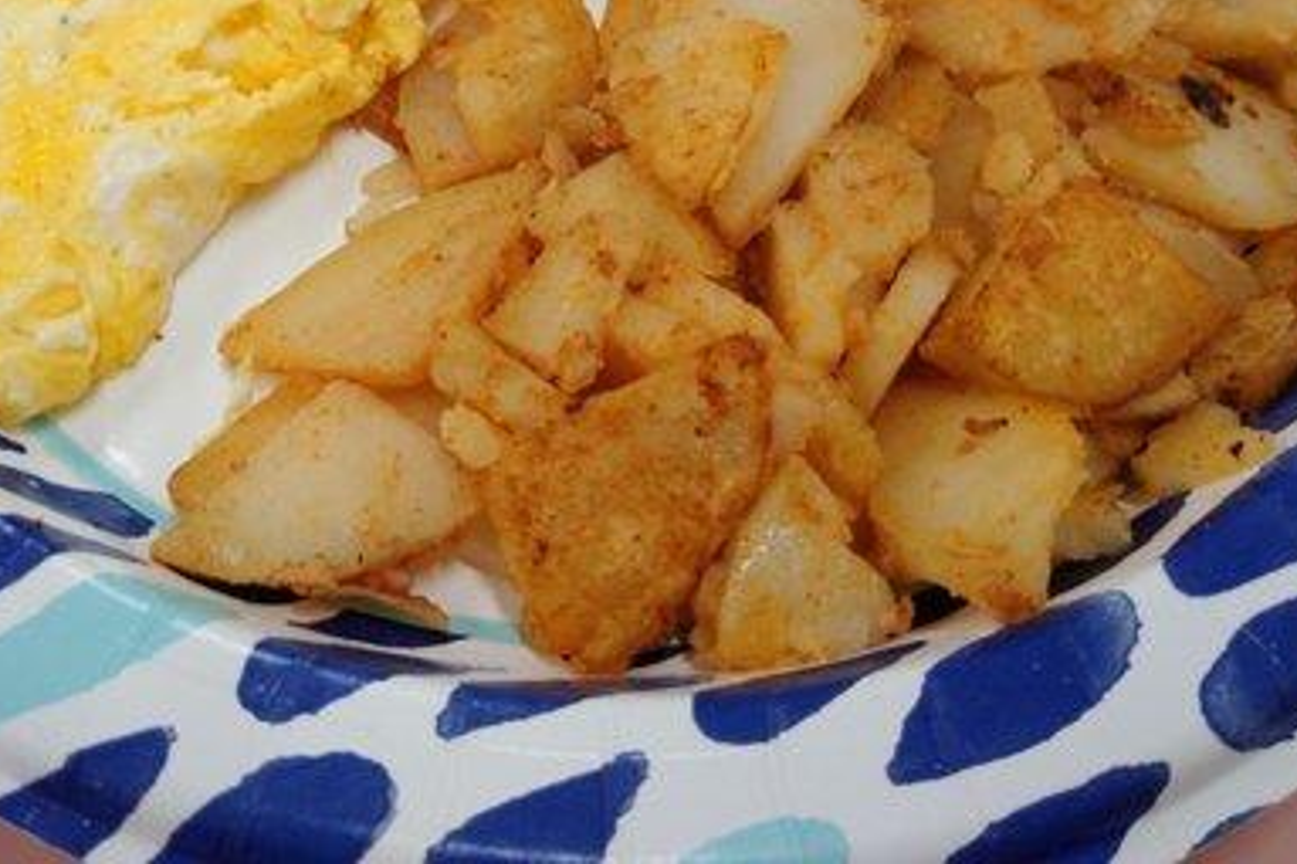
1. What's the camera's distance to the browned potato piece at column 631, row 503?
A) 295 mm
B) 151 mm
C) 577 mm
A)
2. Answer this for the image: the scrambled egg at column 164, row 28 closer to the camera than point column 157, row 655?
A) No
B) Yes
A)
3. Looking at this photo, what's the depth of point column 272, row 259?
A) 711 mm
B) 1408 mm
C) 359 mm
C)
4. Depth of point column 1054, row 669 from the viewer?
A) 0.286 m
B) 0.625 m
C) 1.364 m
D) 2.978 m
A)
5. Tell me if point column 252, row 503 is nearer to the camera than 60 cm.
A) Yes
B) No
A)
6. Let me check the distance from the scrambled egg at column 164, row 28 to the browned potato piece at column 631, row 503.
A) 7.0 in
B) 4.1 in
B)
